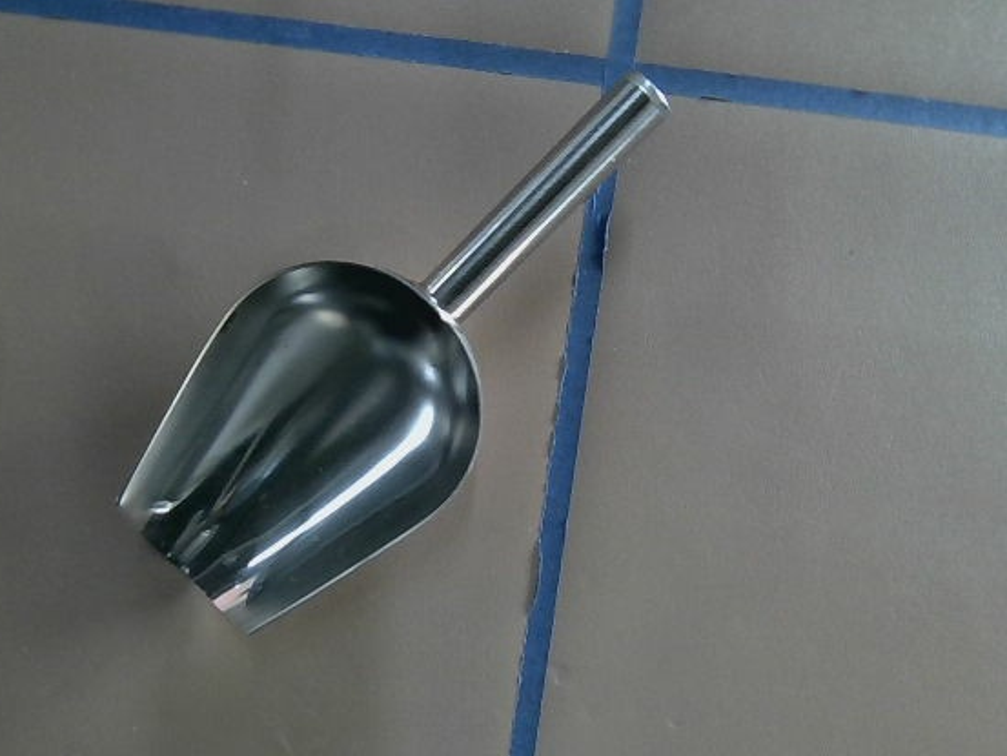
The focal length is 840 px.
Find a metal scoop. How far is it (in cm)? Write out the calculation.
Pixel: (319, 427)
Endpoints: (178, 565), (655, 88)
Apparent span = √((655 - 178)² + (565 - 88)²) = 675 px
Actual span ≈ 23.8 cm
Depth = focal length × actual span / apparent span = 840 × 23.8 / 675 = 29.6 cm
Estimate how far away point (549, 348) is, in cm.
32.1
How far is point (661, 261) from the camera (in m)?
0.317
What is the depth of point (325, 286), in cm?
28.0
